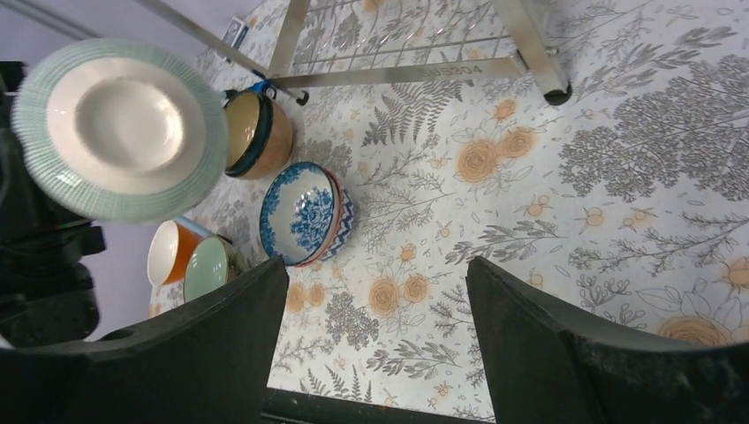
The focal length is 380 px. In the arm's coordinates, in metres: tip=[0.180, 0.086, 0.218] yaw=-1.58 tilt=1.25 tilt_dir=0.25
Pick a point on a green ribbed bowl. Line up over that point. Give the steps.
Green ribbed bowl: pixel (94, 202)
Spot straight below the gripper: (545, 296)
Error right in the image ≈ -0.136 m
Error up in the image ≈ 0.039 m
Image right, in the arm's axes = (cos(yaw), sin(yaw)) = (cos(-1.58), sin(-1.58)) = (-0.009, -1.000)
Image up, in the arm's axes = (-sin(yaw), cos(yaw)) = (1.000, -0.009)
Move = error right × image right + error up × image up = -0.136 × (-0.009, -1.000) + 0.039 × (1.000, -0.009) = (0.040, 0.136) m
Target = tip + move = (0.180, 0.086) + (0.040, 0.136) = (0.220, 0.222) m
Distance to move = √(0.040² + 0.136²) = 0.142 m
Lined up before moving (within 0.02 m)? 0.142 ≥ 0.02, so no
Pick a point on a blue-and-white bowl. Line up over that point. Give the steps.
Blue-and-white bowl: pixel (298, 211)
Spot straight below the gripper: (545, 296)
Error right in the image ≈ -0.271 m
Error up in the image ≈ 0.117 m
Image right, in the arm's axes = (cos(yaw), sin(yaw)) = (cos(-1.58), sin(-1.58)) = (-0.009, -1.000)
Image up, in the arm's axes = (-sin(yaw), cos(yaw)) = (1.000, -0.009)
Move = error right × image right + error up × image up = -0.271 × (-0.009, -1.000) + 0.117 × (1.000, -0.009) = (0.119, 0.270) m
Target = tip + move = (0.180, 0.086) + (0.119, 0.270) = (0.299, 0.356) m
Distance to move = √(0.119² + 0.270²) = 0.295 m
Lined up before moving (within 0.02 m)? 0.295 ≥ 0.02, so no
